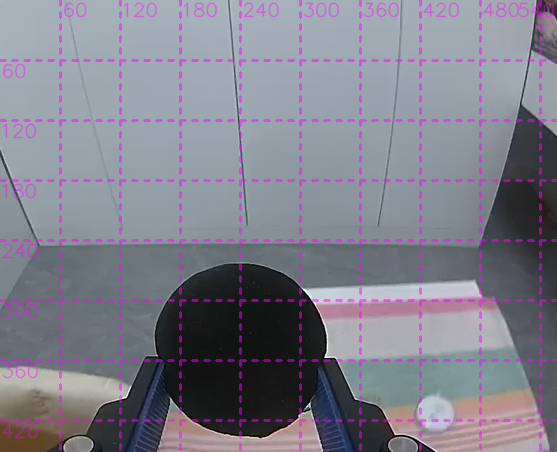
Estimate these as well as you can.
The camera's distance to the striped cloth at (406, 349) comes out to twenty-three inches.
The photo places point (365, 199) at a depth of fifty-four inches.
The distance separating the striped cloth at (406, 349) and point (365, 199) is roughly thirty-three inches.
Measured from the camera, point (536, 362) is forty-one inches away.
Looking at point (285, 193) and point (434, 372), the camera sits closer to point (434, 372).
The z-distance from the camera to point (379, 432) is three inches.
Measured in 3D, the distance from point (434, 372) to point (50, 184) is fifty-four inches.
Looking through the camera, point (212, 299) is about five inches away.
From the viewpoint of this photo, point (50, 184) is fifty-two inches away.
